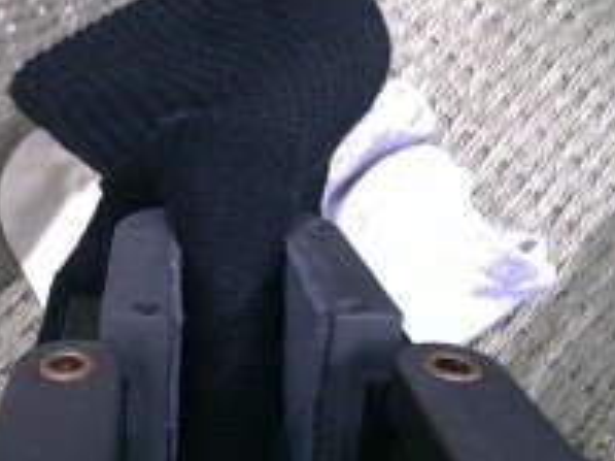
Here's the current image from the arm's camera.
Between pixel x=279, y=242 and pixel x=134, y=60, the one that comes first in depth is pixel x=279, y=242.
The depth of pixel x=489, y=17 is 32 centimetres.
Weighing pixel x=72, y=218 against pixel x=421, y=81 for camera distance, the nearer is pixel x=72, y=218.
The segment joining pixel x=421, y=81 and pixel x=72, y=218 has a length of 16 centimetres.
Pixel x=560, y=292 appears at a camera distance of 30 centimetres.
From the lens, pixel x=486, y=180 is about 30 centimetres away.
